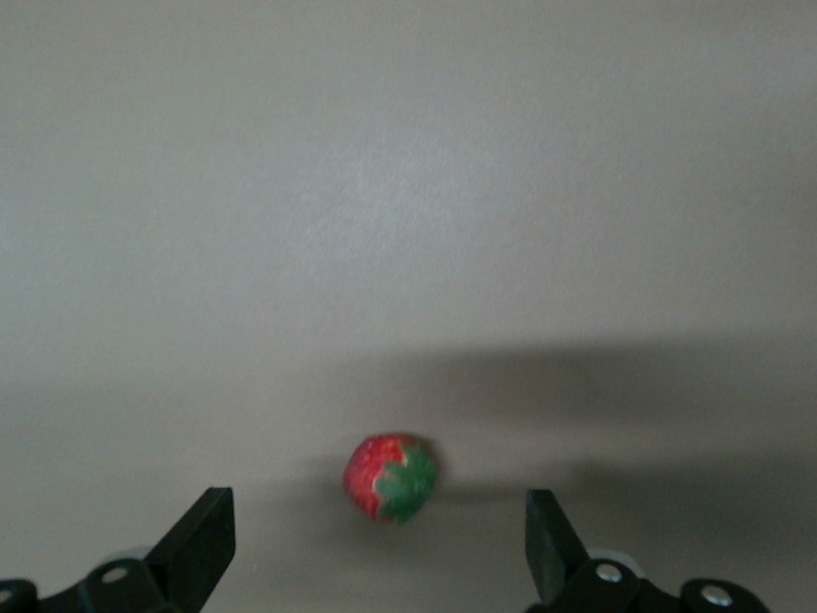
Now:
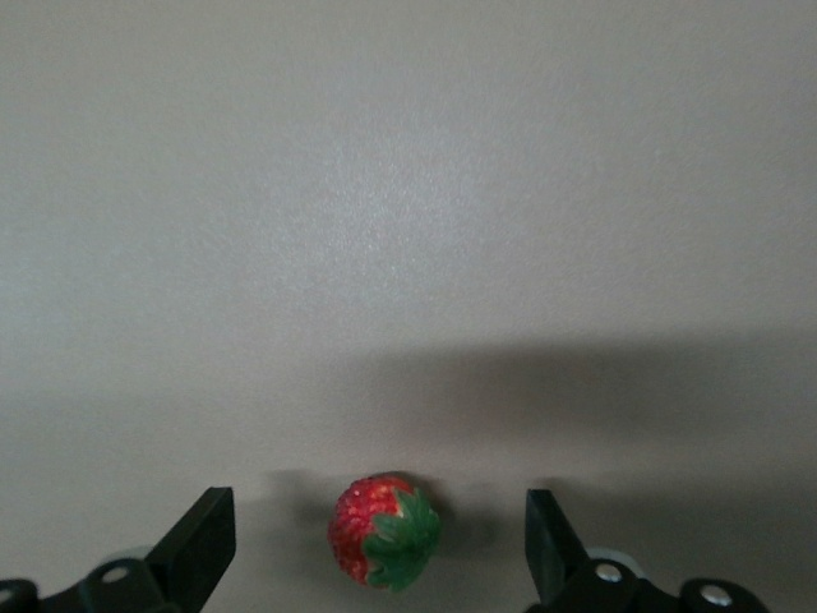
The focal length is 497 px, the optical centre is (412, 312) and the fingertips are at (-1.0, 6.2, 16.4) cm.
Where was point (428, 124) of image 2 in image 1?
[434, 147]
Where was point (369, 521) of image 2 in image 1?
[379, 469]
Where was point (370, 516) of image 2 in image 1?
[381, 464]
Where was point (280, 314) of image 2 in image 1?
[306, 301]
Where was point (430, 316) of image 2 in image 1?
[432, 305]
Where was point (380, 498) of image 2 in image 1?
[389, 450]
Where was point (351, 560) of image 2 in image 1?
[364, 496]
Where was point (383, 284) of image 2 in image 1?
[393, 277]
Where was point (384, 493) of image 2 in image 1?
[393, 447]
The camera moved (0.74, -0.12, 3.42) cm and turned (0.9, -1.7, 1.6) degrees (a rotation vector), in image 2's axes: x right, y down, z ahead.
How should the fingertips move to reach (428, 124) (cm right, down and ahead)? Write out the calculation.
In image 1: (434, 147)
Lens distortion: small
With the camera's turn undone = (434, 147) rotated by (-0.9, 1.7, -1.6) degrees = (444, 155)
Disparity in y = 155 - 124 = 31 px
Pixels from centre = 155 - 312 = -157 px
Depth = (focal length * move down - pixels from centre * move ahead) / disparity = (497 * (-0.12) - (-157) * 3.42) / 31 = (-59.64 - (-536.94)) / 31 = 477.3 / 31 = 15.4 cm
Right of the camera = (x - centre x) * depth / focal length = (428 - 412) * 15.4 / 497 = 0.5 cm
Down from the camera = (y - centre y) * depth / focal length = (124 - 312) * 15.4 / 497 = -5.8 cm
Offset = (right, down, depth) - fingertips = (0.5, -5.8, 15.4) - (-1.0, 6.2, 16.4) = (1.5, -12.0, -1.0) cm
Between the fingers? no
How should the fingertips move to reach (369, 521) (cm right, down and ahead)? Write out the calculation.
In image 1: (379, 469)
Lens distortion: small
With the camera's turn undone = (379, 469) rotated by (-0.9, 1.7, -1.6) degrees = (398, 478)
Disparity in y = 478 - 521 = -43 px
Pixels from centre = 478 - 312 = 166 px
Depth = (focal length * move down - pixels from centre * move ahead) / disparity = (497 * (-0.12) - 166 * 3.42) / (-43) = (-59.64 - 567.72) / (-43) = -627.36 / (-43) = 14.6 cm
Right of the camera = (x - centre x) * depth / focal length = (369 - 412) * 14.6 / 497 = -1.3 cm
Down from the camera = (y - centre y) * depth / focal length = (521 - 312) * 14.6 / 497 = 6.1 cm
Offset = (right, down, depth) - fingertips = (-1.3, 6.1, 14.6) - (-1.0, 6.2, 16.4) = (-0.3, -0.1, -1.8) cm
Between the fingers? yes
